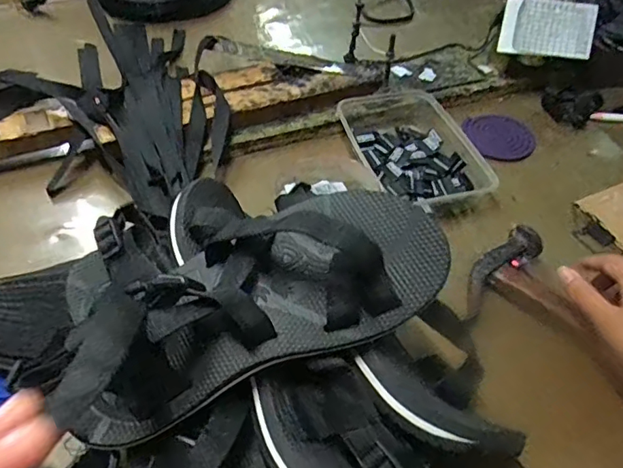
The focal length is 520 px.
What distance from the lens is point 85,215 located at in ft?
1.624

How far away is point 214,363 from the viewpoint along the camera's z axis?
296 mm

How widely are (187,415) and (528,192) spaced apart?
431 mm

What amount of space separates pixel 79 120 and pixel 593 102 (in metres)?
0.597

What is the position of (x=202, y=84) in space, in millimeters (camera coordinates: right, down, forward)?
(-117, -161, 562)

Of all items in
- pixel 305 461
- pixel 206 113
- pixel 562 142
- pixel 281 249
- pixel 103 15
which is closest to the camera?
pixel 305 461

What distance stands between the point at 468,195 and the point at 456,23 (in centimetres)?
42.4

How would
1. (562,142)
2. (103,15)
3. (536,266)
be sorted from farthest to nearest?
(103,15), (562,142), (536,266)

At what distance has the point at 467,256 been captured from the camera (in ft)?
1.647

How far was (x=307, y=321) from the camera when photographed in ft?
0.994

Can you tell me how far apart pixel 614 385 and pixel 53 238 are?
0.485m

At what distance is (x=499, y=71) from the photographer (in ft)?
2.236

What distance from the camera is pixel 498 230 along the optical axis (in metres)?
0.507

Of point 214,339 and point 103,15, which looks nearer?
point 214,339

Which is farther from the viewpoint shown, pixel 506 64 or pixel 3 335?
pixel 506 64

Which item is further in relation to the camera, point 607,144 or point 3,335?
point 607,144

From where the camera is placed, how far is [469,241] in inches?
19.85

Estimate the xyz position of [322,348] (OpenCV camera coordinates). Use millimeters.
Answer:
(6, 65, 298)

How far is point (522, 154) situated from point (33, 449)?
589mm

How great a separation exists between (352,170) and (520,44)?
28.4 cm

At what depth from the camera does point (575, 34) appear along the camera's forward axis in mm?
630

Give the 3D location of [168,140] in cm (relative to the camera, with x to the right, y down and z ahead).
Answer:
(-14.0, -9.2, 51.1)

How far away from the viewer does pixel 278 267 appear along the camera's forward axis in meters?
0.321
